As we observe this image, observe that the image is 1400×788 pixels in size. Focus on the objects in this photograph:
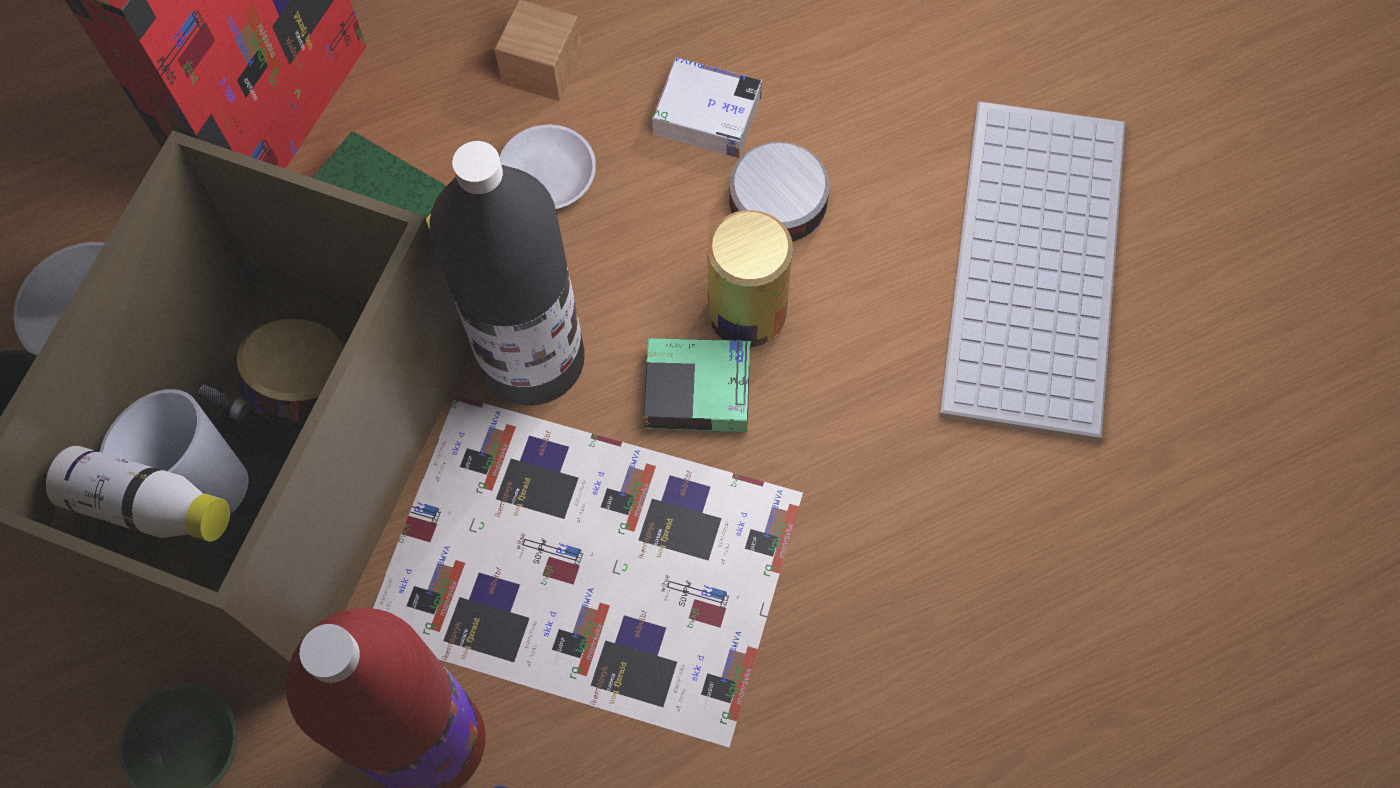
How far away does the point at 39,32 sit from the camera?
1363 mm

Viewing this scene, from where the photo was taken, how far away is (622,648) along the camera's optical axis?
44.88 inches

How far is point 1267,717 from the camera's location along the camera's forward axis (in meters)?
1.115

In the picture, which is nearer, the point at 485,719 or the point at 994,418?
the point at 485,719

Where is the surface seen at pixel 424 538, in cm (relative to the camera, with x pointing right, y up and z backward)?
(-21.9, -11.5, -117.5)

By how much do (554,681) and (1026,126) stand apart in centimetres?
62.5

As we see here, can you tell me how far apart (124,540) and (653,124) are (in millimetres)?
559

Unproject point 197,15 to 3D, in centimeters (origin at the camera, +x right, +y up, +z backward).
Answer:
(-37.1, 27.9, -109.2)

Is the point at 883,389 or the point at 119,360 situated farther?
the point at 883,389

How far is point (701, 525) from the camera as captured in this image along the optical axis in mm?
1177

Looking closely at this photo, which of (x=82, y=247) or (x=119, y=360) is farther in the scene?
(x=82, y=247)

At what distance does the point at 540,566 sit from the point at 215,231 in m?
0.365

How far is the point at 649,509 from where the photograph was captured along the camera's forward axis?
3.879 feet

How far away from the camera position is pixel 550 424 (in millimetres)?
1211

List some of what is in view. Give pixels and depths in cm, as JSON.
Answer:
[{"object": "can", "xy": [748, 276], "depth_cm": 112.4}]

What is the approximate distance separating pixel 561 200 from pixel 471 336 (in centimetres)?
20.7

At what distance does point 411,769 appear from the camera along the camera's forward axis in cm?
97.4

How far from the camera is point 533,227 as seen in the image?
3.268 feet
